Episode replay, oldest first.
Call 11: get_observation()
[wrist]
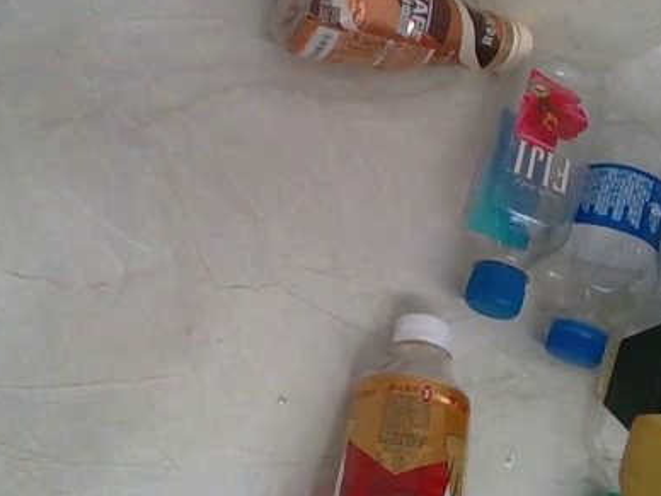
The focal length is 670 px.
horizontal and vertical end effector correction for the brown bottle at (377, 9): 5.2 cm right, 0.7 cm up.
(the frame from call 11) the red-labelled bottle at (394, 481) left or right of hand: Right.
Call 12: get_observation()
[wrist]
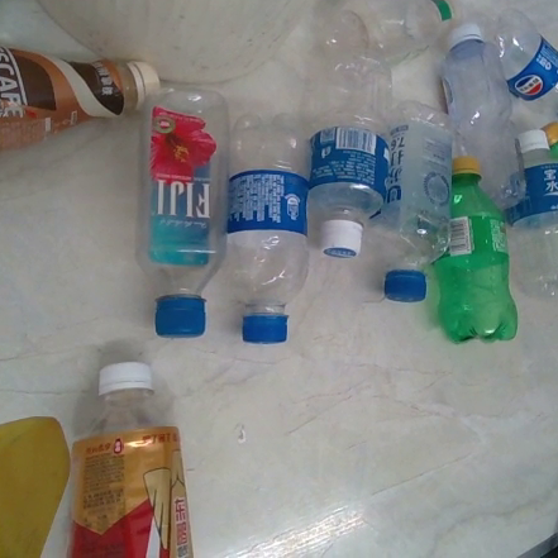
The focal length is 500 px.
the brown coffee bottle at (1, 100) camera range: 27.1 cm.
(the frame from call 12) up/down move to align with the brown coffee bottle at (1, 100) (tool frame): 3.0 cm up.
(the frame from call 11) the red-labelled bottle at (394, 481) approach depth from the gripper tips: 14.2 cm.
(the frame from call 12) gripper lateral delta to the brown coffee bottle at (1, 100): 17.0 cm left.
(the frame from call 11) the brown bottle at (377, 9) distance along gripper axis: 30.1 cm.
